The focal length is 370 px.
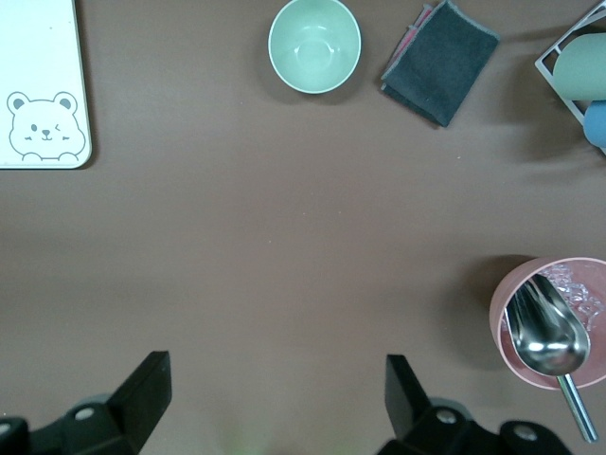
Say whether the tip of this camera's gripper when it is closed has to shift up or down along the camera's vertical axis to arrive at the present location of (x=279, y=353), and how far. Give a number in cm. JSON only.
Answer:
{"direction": "down", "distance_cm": 15.0}

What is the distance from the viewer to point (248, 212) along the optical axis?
0.573m

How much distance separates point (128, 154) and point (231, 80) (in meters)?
0.195

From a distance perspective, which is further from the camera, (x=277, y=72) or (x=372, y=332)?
(x=372, y=332)

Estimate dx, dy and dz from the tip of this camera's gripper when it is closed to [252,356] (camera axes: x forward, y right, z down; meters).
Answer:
(0.457, -0.079, 0.157)

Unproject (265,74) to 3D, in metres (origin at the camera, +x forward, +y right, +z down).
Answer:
(0.533, -0.058, -0.225)

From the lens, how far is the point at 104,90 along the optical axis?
0.541m

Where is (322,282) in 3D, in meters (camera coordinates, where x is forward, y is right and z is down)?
(0.593, 0.027, 0.085)

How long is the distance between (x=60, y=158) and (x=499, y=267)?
70.9 cm

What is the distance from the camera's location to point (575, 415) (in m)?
0.507

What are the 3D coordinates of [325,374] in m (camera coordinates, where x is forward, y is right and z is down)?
(0.624, 0.034, 0.249)

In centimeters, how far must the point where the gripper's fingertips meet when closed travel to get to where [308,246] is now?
41.9

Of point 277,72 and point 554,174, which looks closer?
point 277,72

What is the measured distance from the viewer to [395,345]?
2.007 ft

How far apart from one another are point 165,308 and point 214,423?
22.8cm

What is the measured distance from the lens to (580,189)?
0.556m

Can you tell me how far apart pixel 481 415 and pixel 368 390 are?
8.05 inches

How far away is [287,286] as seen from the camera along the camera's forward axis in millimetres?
595

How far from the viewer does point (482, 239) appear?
57.4cm

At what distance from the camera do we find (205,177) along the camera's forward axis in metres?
0.563

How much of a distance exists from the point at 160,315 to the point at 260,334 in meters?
0.170

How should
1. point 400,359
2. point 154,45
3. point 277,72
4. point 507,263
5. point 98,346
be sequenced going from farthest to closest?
point 98,346 → point 507,263 → point 154,45 → point 277,72 → point 400,359

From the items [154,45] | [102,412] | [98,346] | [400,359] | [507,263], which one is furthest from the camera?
[98,346]

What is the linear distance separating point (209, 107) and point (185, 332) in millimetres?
366

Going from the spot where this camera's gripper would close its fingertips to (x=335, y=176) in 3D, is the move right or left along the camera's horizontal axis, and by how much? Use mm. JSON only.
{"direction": "right", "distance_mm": 57}

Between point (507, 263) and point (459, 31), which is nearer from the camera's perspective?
point (459, 31)

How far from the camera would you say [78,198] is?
57.3cm
